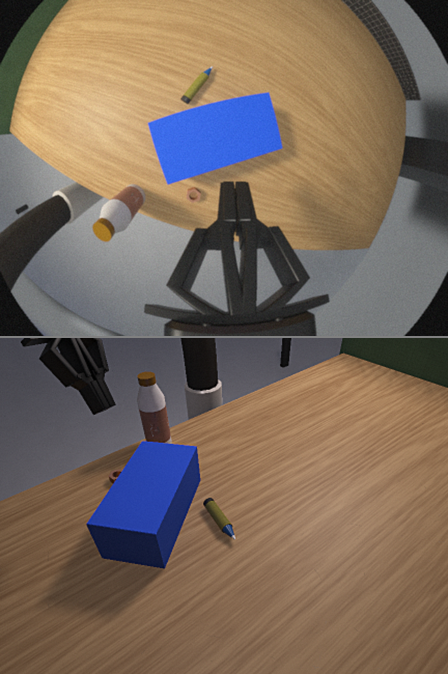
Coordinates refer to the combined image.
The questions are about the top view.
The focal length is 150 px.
larger camera distance the nut seen at x=191, y=198 or the bottle seen at x=119, y=212 ... The nut
point x=167, y=40 camera range ... 8.8 in
point x=279, y=44 z distance from camera ... 10.5 in
closest to lens, point x=288, y=51 or point x=253, y=105 ... Point x=253, y=105
camera depth of the box seen at x=214, y=136 ... 8.3 in
depth difference (point x=352, y=193 farther than point x=81, y=100) ... 7.8 in
estimated 3D distance, the bottle seen at x=119, y=212 to the box seen at x=214, y=136 ... 6.9 in
camera-to-marker seen at x=196, y=86 distance ... 9.5 in
